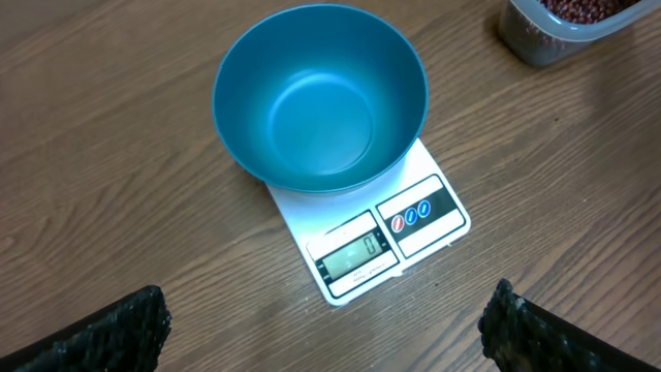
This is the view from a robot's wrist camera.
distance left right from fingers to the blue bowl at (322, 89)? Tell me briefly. Something like 0.3 inches to the left.
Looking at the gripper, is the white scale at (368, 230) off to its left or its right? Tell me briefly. right
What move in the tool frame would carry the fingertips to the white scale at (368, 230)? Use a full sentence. Move the gripper 1.3 inches to the right, 3.9 inches down and 7.4 inches forward.
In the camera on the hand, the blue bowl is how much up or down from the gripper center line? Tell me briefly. Jog 0.5 inches up.
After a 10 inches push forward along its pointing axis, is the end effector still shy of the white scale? no
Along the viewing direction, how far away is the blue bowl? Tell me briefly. Estimated at 13.0 inches.
